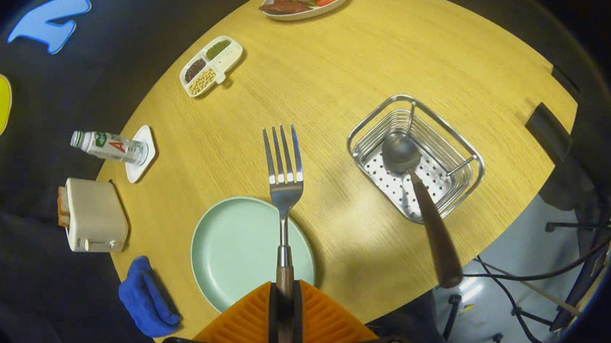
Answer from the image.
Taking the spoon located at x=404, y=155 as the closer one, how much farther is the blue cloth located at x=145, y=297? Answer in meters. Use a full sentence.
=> How much farther the blue cloth located at x=145, y=297 is than the spoon located at x=404, y=155 from the camera: 0.075m.
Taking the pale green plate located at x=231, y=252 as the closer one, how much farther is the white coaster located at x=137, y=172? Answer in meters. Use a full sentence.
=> How much farther the white coaster located at x=137, y=172 is than the pale green plate located at x=231, y=252 from the camera: 0.164m.
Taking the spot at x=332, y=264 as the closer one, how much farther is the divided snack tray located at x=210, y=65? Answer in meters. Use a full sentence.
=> How much farther the divided snack tray located at x=210, y=65 is than the spot at x=332, y=264 from the camera: 0.179m.
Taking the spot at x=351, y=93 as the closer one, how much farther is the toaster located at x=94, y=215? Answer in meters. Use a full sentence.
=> How much farther the toaster located at x=94, y=215 is than the spot at x=351, y=93 from the camera: 0.081m.
